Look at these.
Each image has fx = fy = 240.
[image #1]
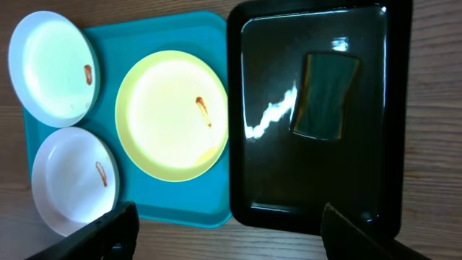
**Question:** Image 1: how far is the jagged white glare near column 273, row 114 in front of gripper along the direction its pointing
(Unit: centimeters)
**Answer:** Only counting the approach direction, the jagged white glare near column 273, row 114 is forward of the fingertip plane by 21.4 centimeters.

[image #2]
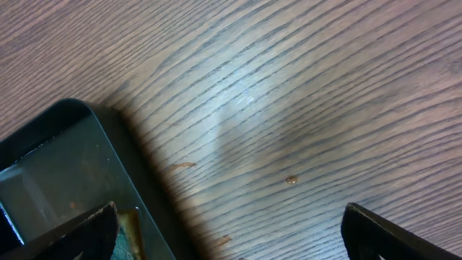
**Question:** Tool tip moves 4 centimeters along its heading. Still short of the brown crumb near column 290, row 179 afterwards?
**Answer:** yes

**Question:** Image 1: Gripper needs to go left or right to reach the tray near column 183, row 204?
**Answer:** To bring the tool in line with the tray near column 183, row 204, nudge it left.

